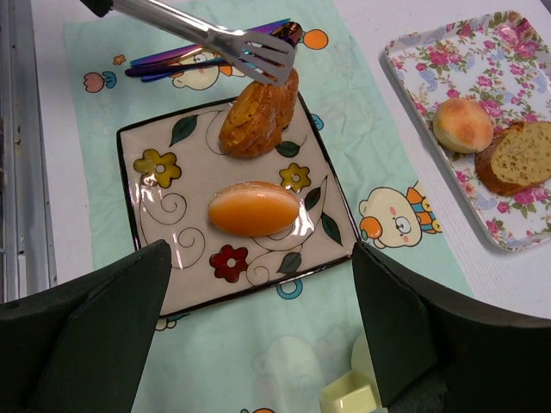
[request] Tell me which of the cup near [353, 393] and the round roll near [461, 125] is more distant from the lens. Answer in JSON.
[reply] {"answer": "round roll"}
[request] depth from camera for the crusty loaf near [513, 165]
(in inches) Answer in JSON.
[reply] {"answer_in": 14.3}
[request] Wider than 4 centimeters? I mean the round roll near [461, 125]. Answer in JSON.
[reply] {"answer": true}
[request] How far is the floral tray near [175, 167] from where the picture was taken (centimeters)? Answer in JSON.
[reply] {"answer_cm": 36.3}
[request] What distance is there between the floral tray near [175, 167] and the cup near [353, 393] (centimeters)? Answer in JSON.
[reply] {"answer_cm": 27.2}
